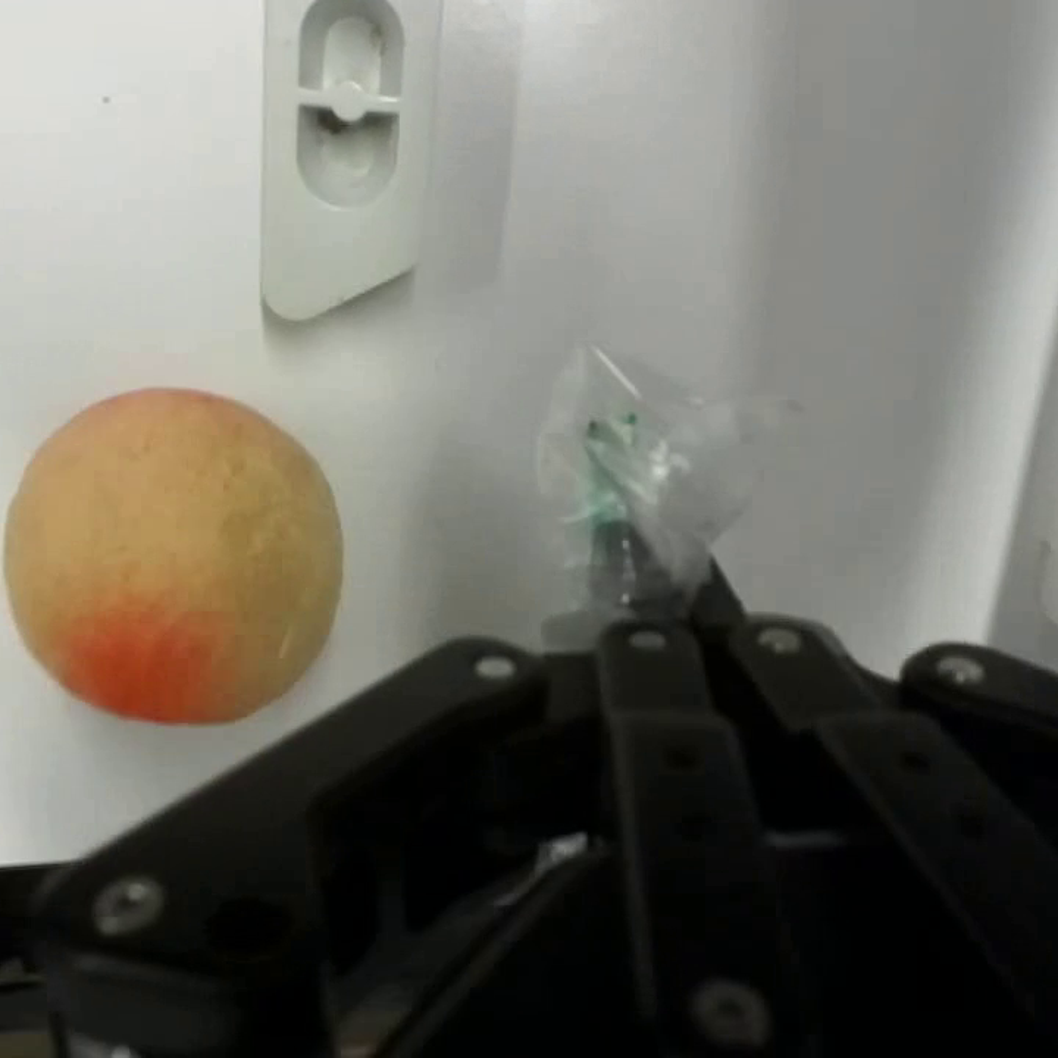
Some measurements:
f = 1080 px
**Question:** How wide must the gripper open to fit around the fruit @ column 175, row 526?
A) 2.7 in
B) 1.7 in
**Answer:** A) 2.7 in

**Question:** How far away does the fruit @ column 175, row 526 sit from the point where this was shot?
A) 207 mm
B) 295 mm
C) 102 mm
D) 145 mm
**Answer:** A) 207 mm

